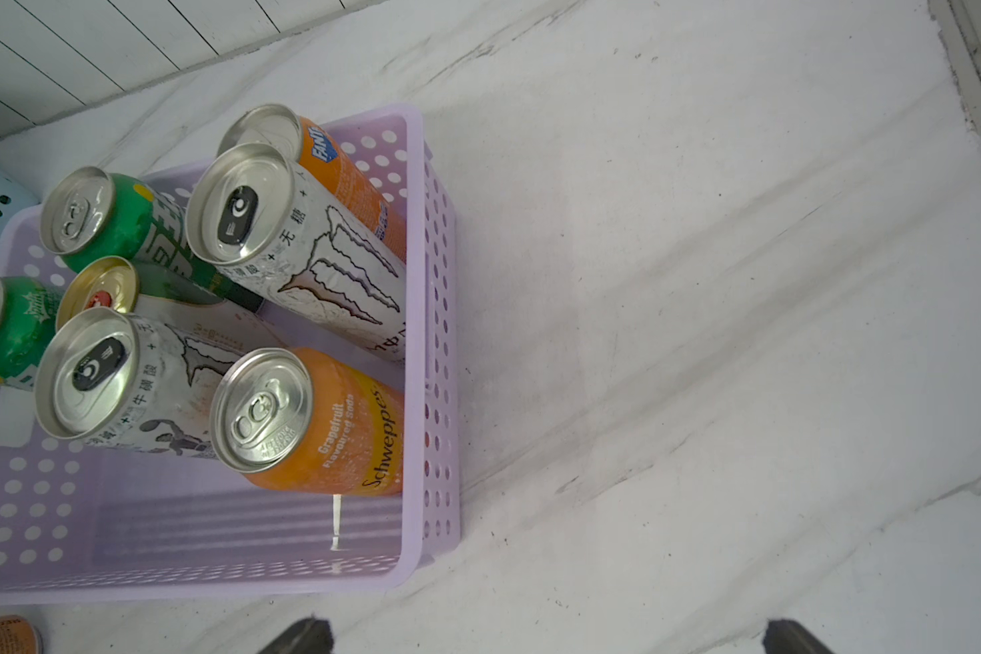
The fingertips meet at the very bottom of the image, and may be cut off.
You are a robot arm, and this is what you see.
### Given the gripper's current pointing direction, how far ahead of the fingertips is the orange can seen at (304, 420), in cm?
approx. 10.7 centimetres

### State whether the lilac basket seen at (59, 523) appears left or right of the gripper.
left

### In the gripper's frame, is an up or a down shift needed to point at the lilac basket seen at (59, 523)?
down

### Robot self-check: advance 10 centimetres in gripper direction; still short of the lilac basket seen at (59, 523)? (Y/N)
Y

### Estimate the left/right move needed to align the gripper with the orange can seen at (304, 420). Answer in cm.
left 10.8 centimetres

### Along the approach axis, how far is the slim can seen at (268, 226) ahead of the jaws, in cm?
approx. 13.0 centimetres

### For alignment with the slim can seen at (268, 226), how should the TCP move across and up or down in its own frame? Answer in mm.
left 117 millimetres, up 61 millimetres

